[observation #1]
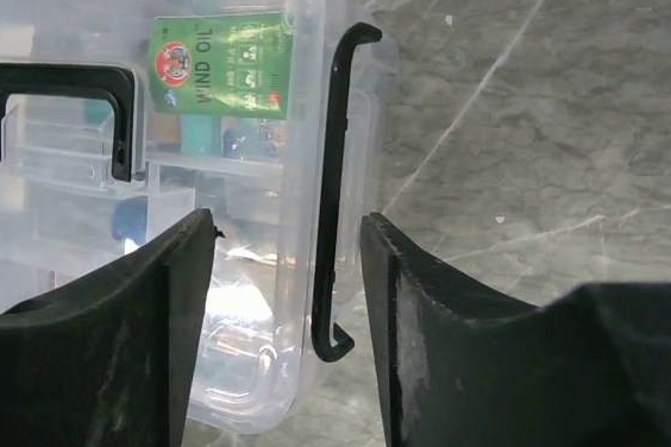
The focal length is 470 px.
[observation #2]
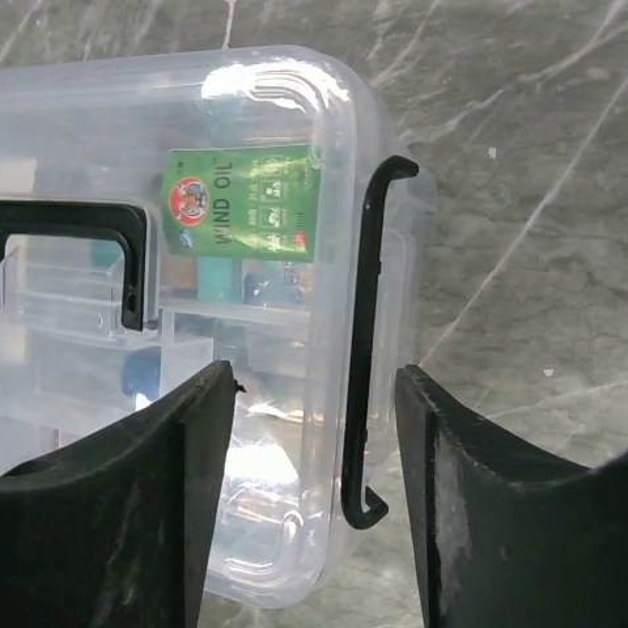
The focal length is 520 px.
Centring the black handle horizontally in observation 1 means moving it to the right.
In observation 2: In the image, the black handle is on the left.
